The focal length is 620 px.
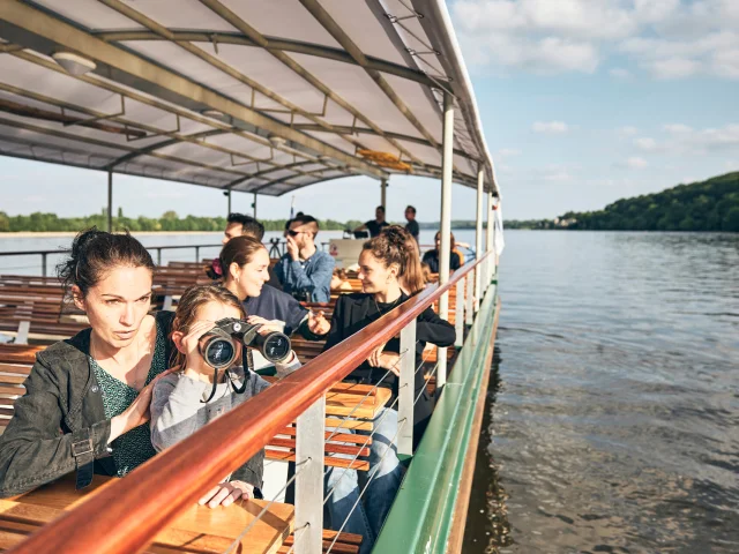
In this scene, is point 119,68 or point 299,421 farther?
point 119,68

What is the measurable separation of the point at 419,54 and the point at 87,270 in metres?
2.66

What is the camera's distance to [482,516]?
17.9ft

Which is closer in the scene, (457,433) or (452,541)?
(452,541)

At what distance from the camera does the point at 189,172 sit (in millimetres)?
14375

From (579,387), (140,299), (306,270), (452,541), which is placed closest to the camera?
(140,299)

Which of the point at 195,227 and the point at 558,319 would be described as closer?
the point at 558,319

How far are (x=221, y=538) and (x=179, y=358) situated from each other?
0.81 metres

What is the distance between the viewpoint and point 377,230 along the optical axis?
1305 centimetres

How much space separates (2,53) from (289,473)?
5.68m

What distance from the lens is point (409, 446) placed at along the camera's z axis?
3297 millimetres

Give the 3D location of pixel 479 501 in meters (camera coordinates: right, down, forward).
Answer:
(1.03, 2.11, 5.77)

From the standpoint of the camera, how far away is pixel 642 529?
17.3ft

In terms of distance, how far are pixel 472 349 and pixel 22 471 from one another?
202 inches

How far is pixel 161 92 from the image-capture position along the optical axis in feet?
22.2

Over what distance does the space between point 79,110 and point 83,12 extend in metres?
3.37

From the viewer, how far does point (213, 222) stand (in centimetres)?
4078

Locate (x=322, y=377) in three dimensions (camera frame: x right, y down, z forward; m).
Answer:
(-0.10, 0.22, 1.37)

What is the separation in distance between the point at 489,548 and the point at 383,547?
2.92 metres

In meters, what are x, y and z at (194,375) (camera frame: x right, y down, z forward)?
(-0.55, 0.31, 1.93)

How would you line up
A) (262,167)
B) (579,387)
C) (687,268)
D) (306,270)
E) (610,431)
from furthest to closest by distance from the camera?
(687,268) > (262,167) > (579,387) > (610,431) > (306,270)

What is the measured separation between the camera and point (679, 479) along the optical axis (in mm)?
6316

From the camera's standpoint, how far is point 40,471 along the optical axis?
173 cm
